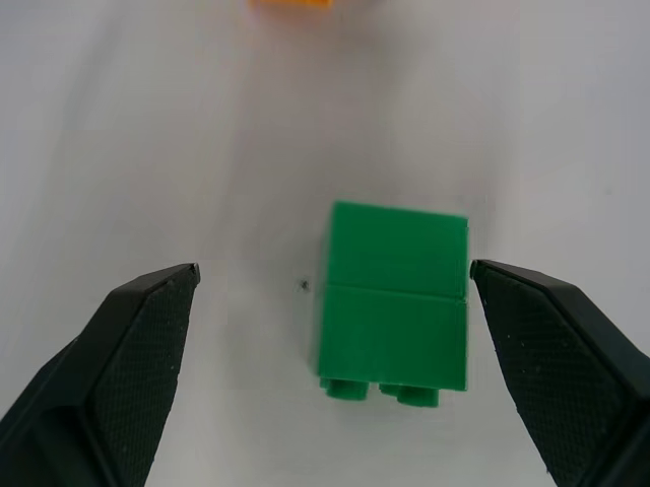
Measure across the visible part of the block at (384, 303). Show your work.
True size ≈ 3.3 cm
Endpoints: (321, 300), (466, 308)
Size in pixels = √((466 - 321)² + (308 - 300)²) = 145 px
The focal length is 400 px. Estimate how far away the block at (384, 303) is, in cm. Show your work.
Distance from the camera = focal length · true size / size in pixels = 400 · 3.3 / 145 = 9.1 cm
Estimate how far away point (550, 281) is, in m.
0.078
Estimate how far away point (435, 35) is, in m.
0.146
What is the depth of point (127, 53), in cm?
13.6
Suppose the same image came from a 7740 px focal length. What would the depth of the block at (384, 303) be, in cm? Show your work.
Distance from the camera = focal length · true size / size in pixels = 7740 · 3.3 / 145 = 176.2 cm
